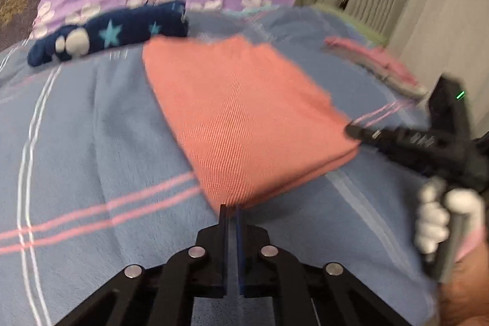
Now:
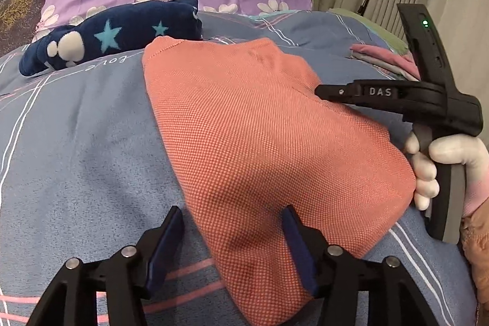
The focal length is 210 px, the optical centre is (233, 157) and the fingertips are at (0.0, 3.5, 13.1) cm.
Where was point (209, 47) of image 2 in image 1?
[199, 47]
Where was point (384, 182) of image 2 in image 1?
[329, 146]
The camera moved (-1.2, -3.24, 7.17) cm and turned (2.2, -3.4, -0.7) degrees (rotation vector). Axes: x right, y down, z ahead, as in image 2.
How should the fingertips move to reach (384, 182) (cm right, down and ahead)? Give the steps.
In image 1: (329, 146)
Lens distortion: too large to triangulate
Depth by eye ~ 13.8 cm
Right of the camera ~ 12.3 cm
Down from the camera ~ 2.0 cm
From the fingertips = (right, down, depth) - fingertips = (12.3, 2.0, 13.8) - (0.0, 3.5, 13.1) = (12.3, -1.5, 0.7) cm
If I closed now, would that point be between the fingertips? no
